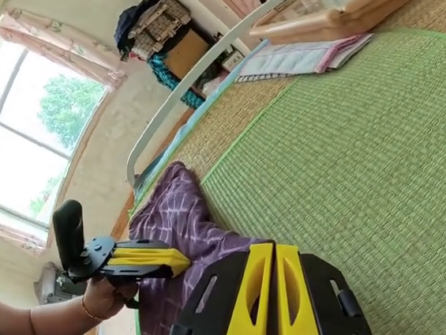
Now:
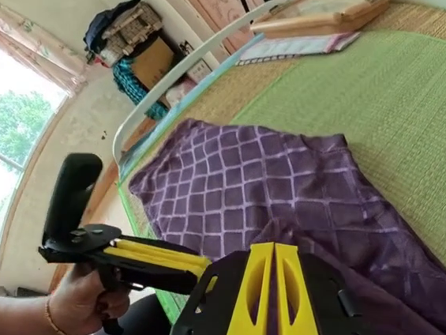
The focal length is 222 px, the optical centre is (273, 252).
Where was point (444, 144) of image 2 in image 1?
[421, 293]
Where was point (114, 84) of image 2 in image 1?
[153, 76]
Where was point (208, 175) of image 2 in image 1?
hidden
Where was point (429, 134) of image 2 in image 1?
[404, 265]
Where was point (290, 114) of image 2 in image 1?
[253, 182]
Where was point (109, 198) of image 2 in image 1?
hidden
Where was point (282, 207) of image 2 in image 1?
hidden
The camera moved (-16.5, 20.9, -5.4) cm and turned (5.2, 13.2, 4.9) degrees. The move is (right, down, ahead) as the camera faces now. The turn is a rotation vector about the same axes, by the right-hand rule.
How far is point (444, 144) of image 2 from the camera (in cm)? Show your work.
Match in image 1: (421, 293)
Lens distortion: too large to triangulate
Estimated depth ~ 25.6 cm
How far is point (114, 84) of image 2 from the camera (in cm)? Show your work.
Match in image 1: (153, 76)
Lens distortion: too large to triangulate
Estimated depth ~ 192.9 cm
